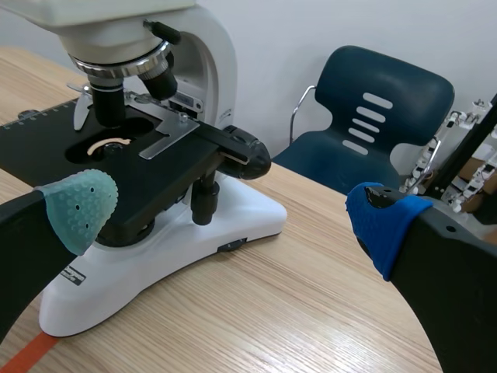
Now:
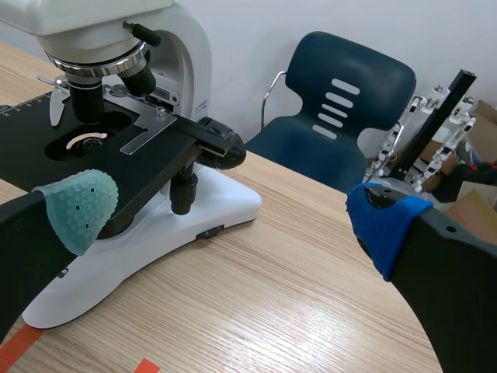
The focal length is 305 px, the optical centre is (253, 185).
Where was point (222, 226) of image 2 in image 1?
[245, 239]
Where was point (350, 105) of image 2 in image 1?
[382, 119]
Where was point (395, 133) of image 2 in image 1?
[431, 149]
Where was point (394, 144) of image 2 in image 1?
[429, 160]
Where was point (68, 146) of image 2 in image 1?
[90, 151]
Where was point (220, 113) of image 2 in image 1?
[248, 126]
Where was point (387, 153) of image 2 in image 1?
[422, 170]
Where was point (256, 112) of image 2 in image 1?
[285, 126]
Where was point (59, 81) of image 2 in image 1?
[86, 88]
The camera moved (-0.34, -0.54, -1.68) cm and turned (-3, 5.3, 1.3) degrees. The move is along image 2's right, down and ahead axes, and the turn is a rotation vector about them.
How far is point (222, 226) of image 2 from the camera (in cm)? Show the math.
Match in image 1: (245, 239)
Lens distortion: small
Corrected for the turn = (245, 239) rotated by (3, -5.3, -1.3) degrees = (218, 223)
Shift in x = 218 - 222 = -4 px, too small to triangulate
Depth by eye ≈ 41.2 cm
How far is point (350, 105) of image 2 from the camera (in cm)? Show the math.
Match in image 1: (382, 119)
Lens distortion: small
Corrected for the turn = (382, 119) rotated by (3, -5.3, -1.3) degrees = (350, 102)
Shift in y = 102 - 105 = -3 px, too small to triangulate
Depth by eye ≈ 117.0 cm
